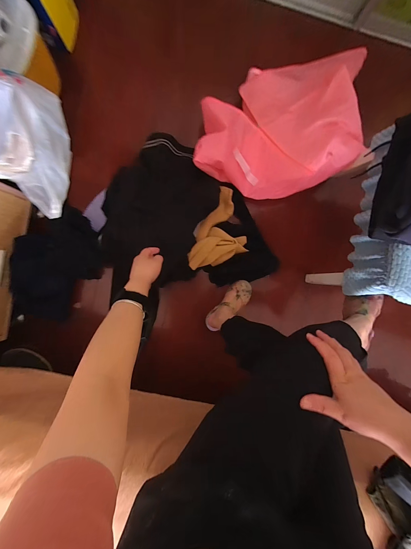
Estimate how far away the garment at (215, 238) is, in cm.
84.8
